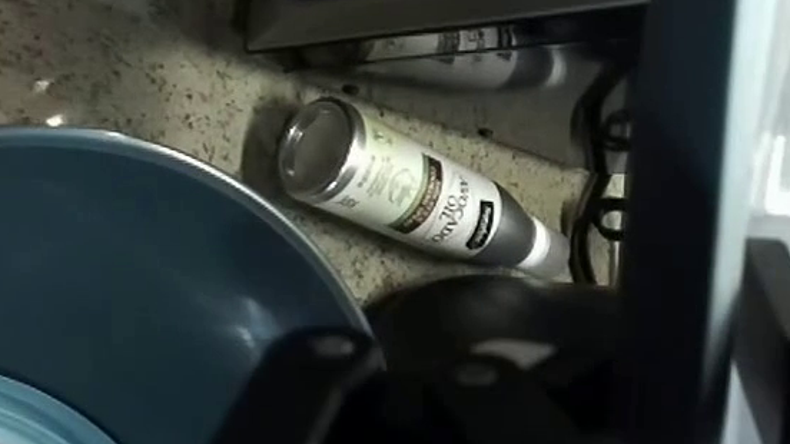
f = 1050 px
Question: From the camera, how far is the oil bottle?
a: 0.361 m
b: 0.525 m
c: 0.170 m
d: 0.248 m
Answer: b

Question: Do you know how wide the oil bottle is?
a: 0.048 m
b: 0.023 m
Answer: a

